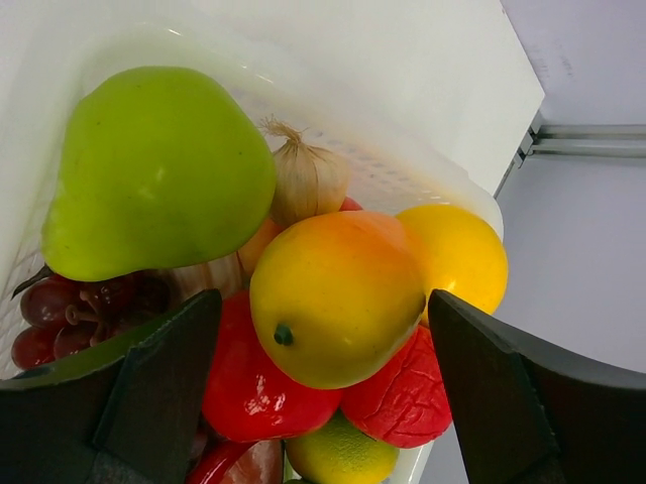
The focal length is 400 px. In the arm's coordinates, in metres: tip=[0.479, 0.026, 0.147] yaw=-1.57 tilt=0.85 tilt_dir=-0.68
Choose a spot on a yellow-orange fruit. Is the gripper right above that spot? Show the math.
Yellow-orange fruit: at (333, 293)
Spot straight below the gripper: (322, 297)
Offset right in the image ≈ -0.010 m, after correcting for the viewing angle (in raw pixels, the point is right of the landing spot)
Offset up in the image ≈ 0.010 m
Image right, in the arm's axes = (cos(yaw), sin(yaw)) = (cos(-1.57), sin(-1.57)) = (0.001, -1.000)
Image up, in the arm's axes = (-sin(yaw), cos(yaw)) = (1.000, 0.001)
Move = offset right × image right + offset up × image up = -0.010 × (0.001, -1.000) + 0.010 × (1.000, 0.001) = (0.010, 0.010) m
New position = tip + move = (0.479, 0.026) + (0.010, 0.010) = (0.489, 0.036) m
Length of the move = √(0.010² + 0.010²) = 0.014 m
Lined up (within 0.02 m)? 0.014 < 0.02, so yes
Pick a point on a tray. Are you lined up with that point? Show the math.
Tray: at (303, 91)
Spot straight below the gripper: (322, 297)
Offset right in the image ≈ 0.011 m, after correcting for the viewing angle (in raw pixels, the point is left of the landing spot)
Offset up in the image ≈ 0.077 m
Image right, in the arm's axes = (cos(yaw), sin(yaw)) = (cos(-1.57), sin(-1.57)) = (0.001, -1.000)
Image up, in the arm's axes = (-sin(yaw), cos(yaw)) = (1.000, 0.001)
Move = offset right × image right + offset up × image up = 0.011 × (0.001, -1.000) + 0.077 × (1.000, 0.001) = (0.077, -0.011) m
New position = tip + move = (0.479, 0.026) + (0.077, -0.011) = (0.556, 0.015) m
Length of the move = √(0.077² + (-0.011)²) = 0.078 m
Lined up (within 0.02 m)? 0.078 ≥ 0.02, so no
